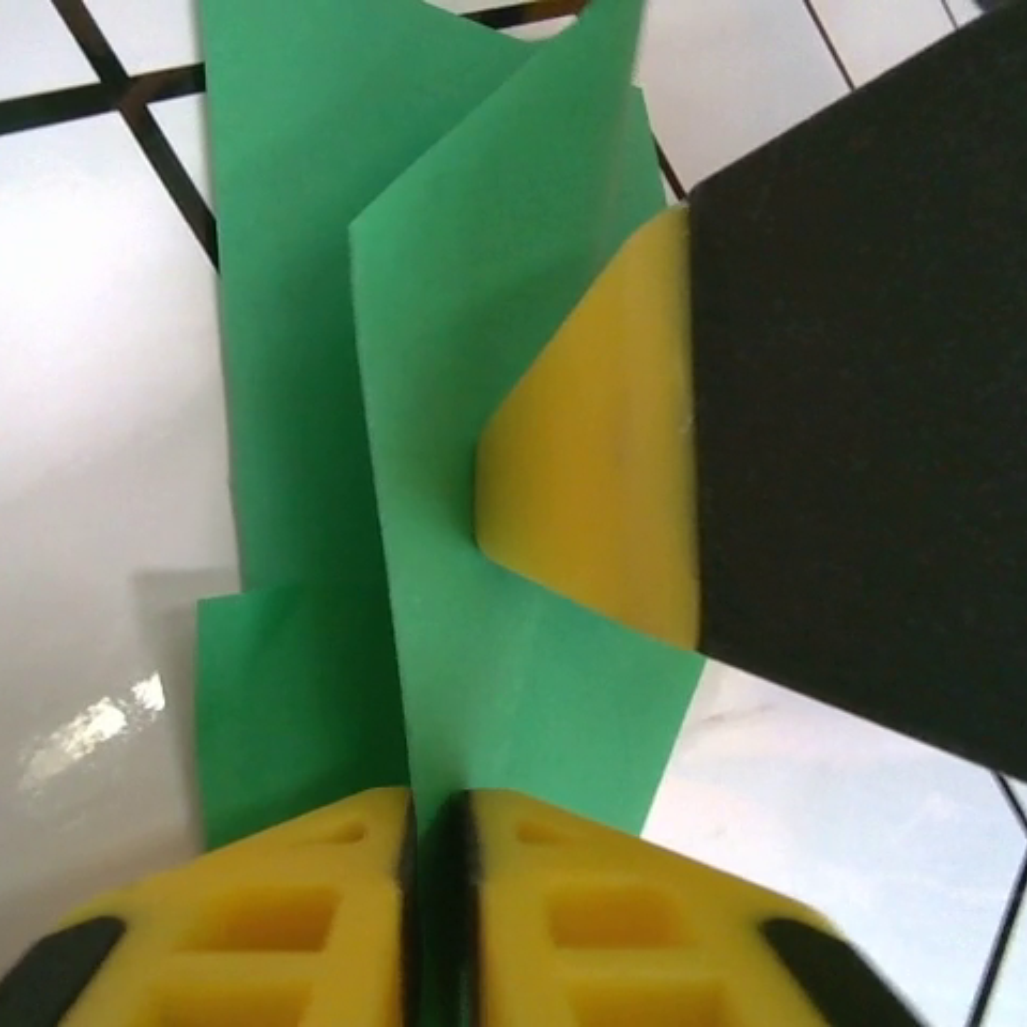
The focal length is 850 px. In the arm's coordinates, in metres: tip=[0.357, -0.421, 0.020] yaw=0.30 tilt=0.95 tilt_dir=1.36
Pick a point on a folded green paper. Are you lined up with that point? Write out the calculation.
Folded green paper: pixel (456, 322)
Spot straight below the gripper: (443, 826)
Gap right in the image ≈ 0.002 m
Gap up in the image ≈ 0.064 m
Image right, in the arm's axes = (cos(yaw), sin(yaw)) = (cos(0.30), sin(0.30)) = (0.955, 0.296)
Image up, in the arm's axes = (-sin(yaw), cos(yaw)) = (-0.296, 0.955)
Move = gap right × image right + gap up × image up = 0.002 × (0.955, 0.296) + 0.064 × (-0.296, 0.955) = (-0.017, 0.062) m
Target = tip + move = (0.357, -0.421) + (-0.017, 0.062) = (0.340, -0.359) m
Length of the move = √((-0.017)² + 0.062²) = 0.064 m
Lined up (within 0.02 m)? 0.064 ≥ 0.02, so no
